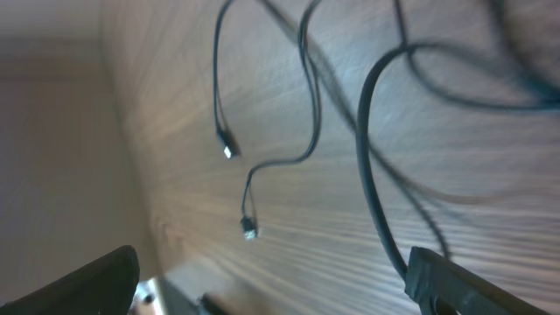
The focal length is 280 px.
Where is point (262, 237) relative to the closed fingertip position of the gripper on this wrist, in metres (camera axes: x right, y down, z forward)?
(-0.018, 0.066, 0.260)

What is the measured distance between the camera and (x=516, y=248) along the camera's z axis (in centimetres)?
14.7

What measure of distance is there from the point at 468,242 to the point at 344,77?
0.132m

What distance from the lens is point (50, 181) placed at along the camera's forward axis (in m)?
0.795

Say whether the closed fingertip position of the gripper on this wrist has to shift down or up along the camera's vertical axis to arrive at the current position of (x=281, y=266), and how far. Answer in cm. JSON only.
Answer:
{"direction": "down", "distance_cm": 9.5}

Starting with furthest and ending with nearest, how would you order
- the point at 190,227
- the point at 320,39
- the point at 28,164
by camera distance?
the point at 28,164 → the point at 190,227 → the point at 320,39

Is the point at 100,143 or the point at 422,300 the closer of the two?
the point at 422,300

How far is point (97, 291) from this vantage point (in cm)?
7.2

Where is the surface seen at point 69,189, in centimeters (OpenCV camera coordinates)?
(-60.3, 9.4, 81.6)

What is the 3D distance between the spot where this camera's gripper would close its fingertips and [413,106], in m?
0.131

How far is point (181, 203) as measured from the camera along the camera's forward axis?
0.585 metres

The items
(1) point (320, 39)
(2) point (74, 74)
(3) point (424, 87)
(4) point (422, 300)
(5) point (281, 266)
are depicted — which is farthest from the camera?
(2) point (74, 74)

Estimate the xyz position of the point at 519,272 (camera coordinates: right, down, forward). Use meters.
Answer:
(0.128, 0.061, 0.149)

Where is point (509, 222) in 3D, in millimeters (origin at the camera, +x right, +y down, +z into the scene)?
(122, 34, 147)

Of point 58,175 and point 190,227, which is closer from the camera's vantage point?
point 190,227

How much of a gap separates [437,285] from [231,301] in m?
0.488

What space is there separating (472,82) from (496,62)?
0.043 ft

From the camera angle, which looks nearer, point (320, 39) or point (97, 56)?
point (320, 39)

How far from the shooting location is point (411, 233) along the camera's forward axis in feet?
0.631

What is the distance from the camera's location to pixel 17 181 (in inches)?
29.81

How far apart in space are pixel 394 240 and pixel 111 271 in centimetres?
18.4

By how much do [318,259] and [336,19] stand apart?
0.699 ft

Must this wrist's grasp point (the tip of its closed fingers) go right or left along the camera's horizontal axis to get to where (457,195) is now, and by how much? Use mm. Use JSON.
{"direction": "right", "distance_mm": 105}

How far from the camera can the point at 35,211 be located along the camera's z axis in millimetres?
772

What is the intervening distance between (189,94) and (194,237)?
29.7 centimetres

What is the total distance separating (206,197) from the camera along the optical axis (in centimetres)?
46.8

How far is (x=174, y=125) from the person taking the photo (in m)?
0.509
